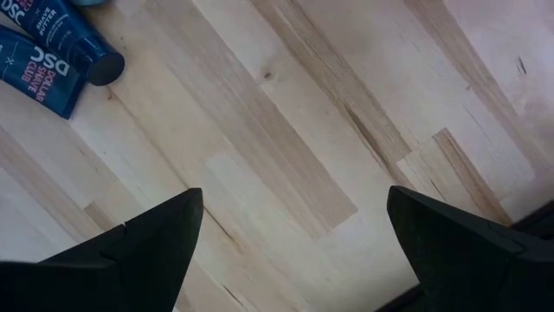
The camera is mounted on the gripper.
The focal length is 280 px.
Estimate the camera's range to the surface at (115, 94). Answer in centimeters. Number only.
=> 21.0
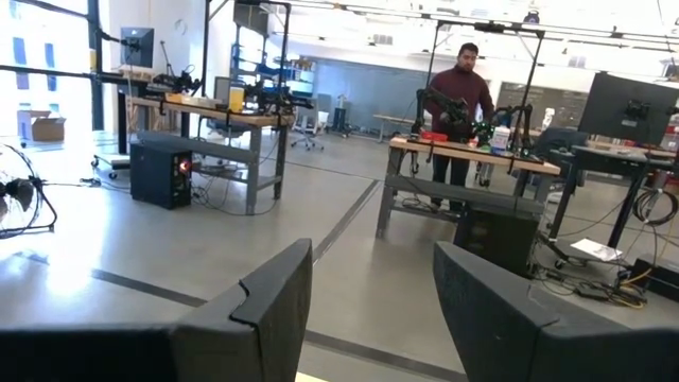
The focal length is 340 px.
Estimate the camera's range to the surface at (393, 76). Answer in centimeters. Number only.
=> 474.1
